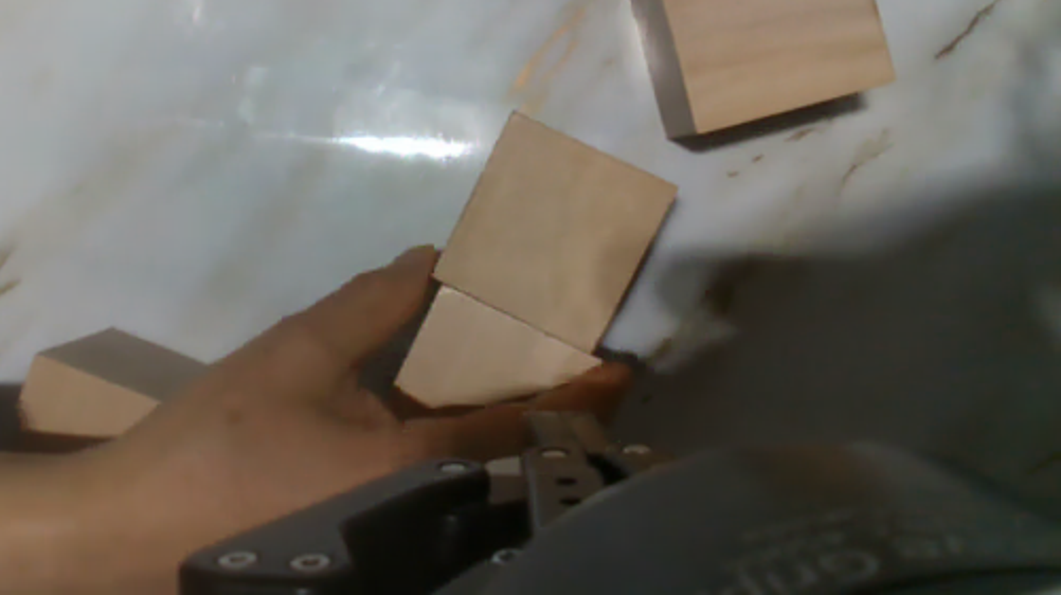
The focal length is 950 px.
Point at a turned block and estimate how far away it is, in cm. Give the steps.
Position in the image: (98, 380)
Opposite edges: (21, 413), (186, 358)
Span in the image = sqrt((186 - 21)^2 + (413 - 358)^2) = 174 px
True span: about 6.4 cm
Depth = focal length * true span / span in the image = 950 * 6.4 / 174 = 34.9 cm
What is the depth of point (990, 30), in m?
0.342
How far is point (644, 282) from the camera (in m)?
0.359
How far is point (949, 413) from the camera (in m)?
0.347
